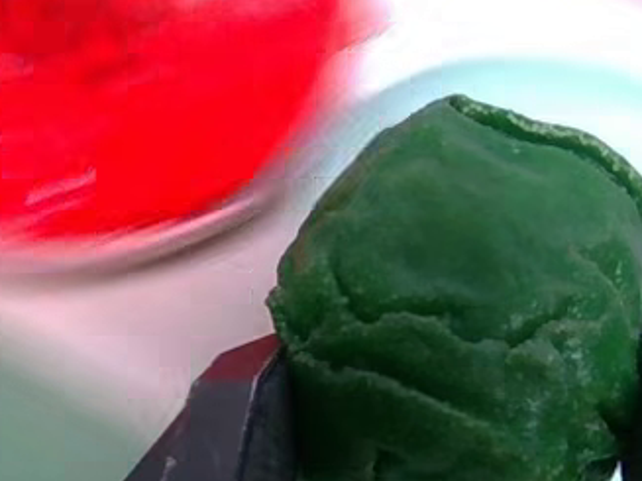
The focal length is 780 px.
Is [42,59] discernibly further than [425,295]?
Yes

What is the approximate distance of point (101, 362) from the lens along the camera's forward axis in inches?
7.45

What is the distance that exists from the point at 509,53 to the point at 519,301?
0.856ft

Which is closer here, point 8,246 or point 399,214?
point 399,214

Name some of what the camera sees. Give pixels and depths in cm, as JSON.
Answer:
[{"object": "bumpy dark-green ball", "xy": [462, 360], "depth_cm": 7.4}]

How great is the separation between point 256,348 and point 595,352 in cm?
3.6

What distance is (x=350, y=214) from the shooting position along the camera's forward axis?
0.087 metres

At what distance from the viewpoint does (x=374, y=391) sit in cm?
7.7

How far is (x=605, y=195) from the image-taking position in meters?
0.088

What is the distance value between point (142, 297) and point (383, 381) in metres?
0.138

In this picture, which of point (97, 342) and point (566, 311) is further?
point (97, 342)

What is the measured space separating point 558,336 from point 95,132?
0.527ft

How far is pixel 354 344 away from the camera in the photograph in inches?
3.09

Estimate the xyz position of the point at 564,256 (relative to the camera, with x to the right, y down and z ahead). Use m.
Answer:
(0.025, 0.002, 0.079)

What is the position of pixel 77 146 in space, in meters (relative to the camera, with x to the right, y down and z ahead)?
(-0.063, -0.024, 0.207)

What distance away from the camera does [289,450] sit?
0.273ft

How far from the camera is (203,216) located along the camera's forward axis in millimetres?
215

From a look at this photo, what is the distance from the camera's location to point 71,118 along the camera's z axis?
20.8cm
